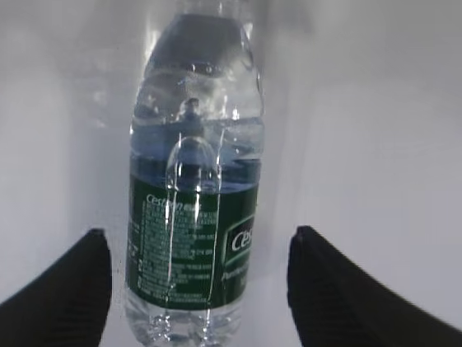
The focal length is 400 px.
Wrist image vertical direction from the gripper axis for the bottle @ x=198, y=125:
Up
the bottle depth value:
160 millimetres
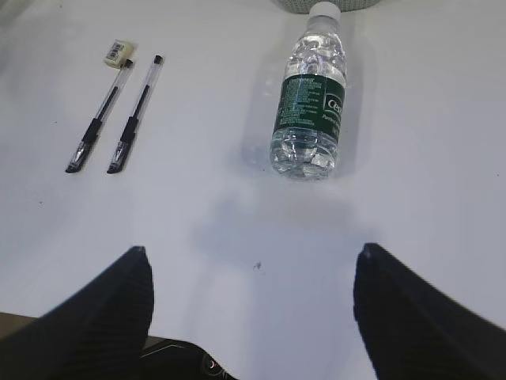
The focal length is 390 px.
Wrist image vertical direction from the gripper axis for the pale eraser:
Up
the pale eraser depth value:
468 millimetres
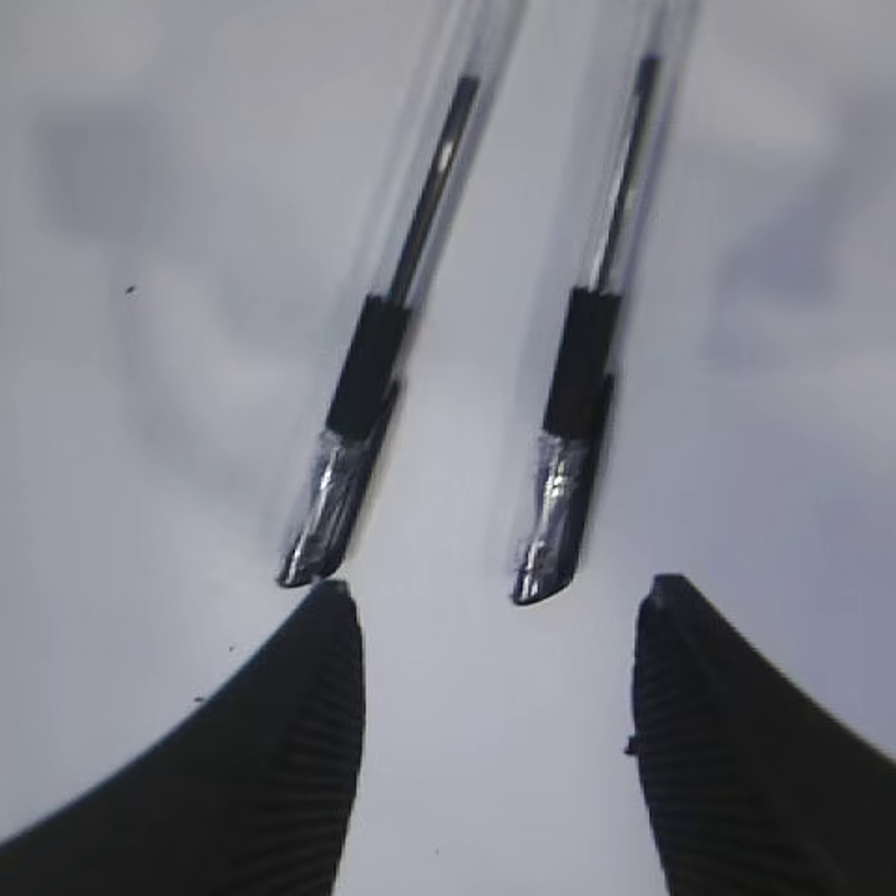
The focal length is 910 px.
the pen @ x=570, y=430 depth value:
188 millimetres
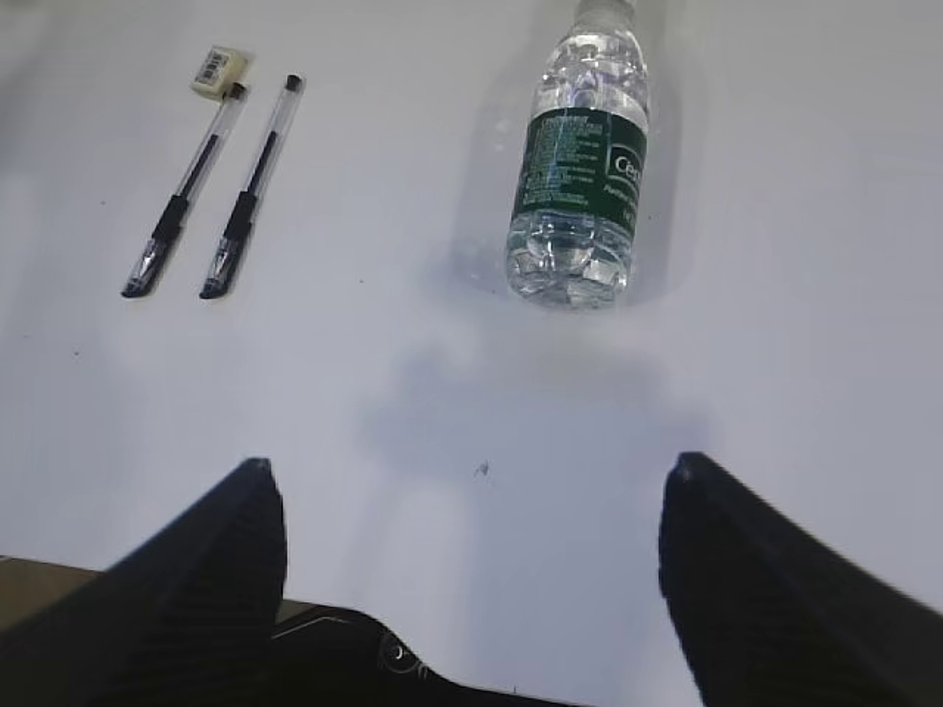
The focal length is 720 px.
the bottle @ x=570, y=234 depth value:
328 millimetres
